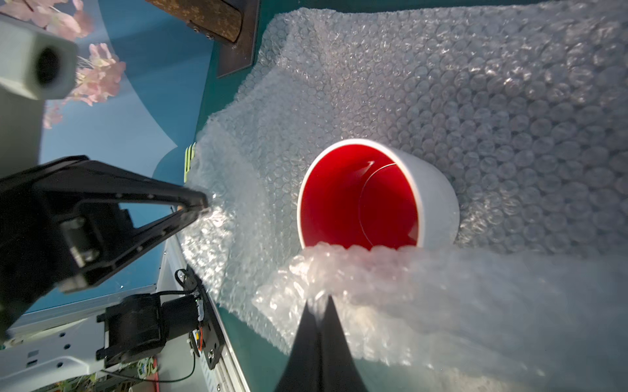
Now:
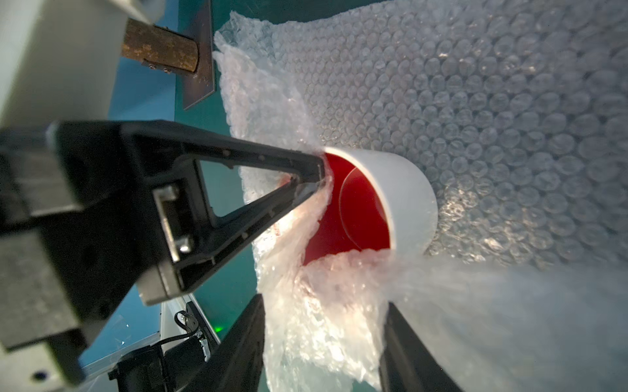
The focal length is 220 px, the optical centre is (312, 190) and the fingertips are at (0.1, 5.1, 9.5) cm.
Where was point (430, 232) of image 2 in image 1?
[447, 241]
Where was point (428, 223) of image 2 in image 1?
[446, 233]
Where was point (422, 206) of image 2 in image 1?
[445, 215]
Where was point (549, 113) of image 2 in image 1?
[591, 145]
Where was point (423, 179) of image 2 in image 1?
[450, 189]
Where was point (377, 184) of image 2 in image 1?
[415, 182]
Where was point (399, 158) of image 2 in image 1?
[429, 165]
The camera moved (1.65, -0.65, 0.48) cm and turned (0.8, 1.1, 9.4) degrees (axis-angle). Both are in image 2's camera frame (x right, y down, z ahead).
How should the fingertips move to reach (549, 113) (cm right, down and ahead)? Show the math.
In image 1: (591, 145)
Lens distortion: small
Corrected for the turn = (591, 145) rotated by (-0.8, -1.1, -9.4) degrees = (569, 106)
Parallax in x = 569 - 549 = 20 px
Pixels from centre = 569 - 312 = 257 px
Depth = (focal length * move right - pixels from centre * move ahead) / parallax = (220 * 1.65 - 257 * 0.48) / 20 = (363 - 123.36) / 20 = 239.64 / 20 = 12.0 cm
Right of the camera ≈ 12.9 cm
Down from the camera ≈ -3.9 cm
Offset = (right, down, depth) - fingertips = (12.9, -3.9, 12.0) - (0.1, 5.1, 9.5) = (12.8, -9.0, 2.5) cm
Would closing now pinch that exact spot? no
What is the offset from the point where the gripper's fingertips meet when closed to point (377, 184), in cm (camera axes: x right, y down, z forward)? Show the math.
In image 1: (415, 182)
Lens distortion: small
Corrected for the turn = (415, 182) rotated by (-0.8, -1.1, -9.4) degrees = (407, 169)
Parallax in x = 407 - 377 = 30 px
Pixels from centre = 407 - 312 = 95 px
Depth = (focal length * move right - pixels from centre * move ahead) / parallax = (220 * 1.65 - 95 * 0.48) / 30 = (363 - 45.6) / 30 = 317.4 / 30 = 10.6 cm
Right of the camera = (x - centre x) * depth / focal length = (377 - 312) * 10.6 / 220 = 3.1 cm
Down from the camera = (y - centre y) * depth / focal length = (184 - 190) * 10.6 / 220 = -0.3 cm
Offset = (right, down, depth) - fingertips = (3.1, -0.3, 10.6) - (0.1, 5.1, 9.5) = (3.0, -5.4, 1.1) cm
Would closing now pinch that exact spot? no
